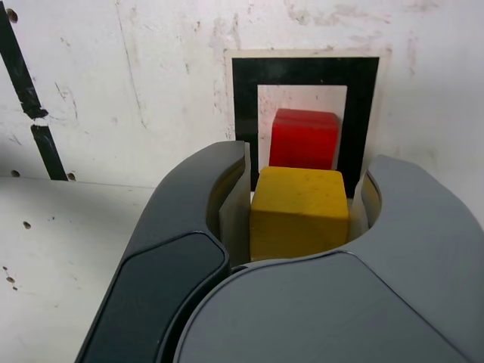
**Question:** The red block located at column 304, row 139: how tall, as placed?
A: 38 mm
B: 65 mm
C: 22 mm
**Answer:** A

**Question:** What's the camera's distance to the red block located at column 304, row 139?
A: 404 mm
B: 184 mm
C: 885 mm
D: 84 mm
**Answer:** B

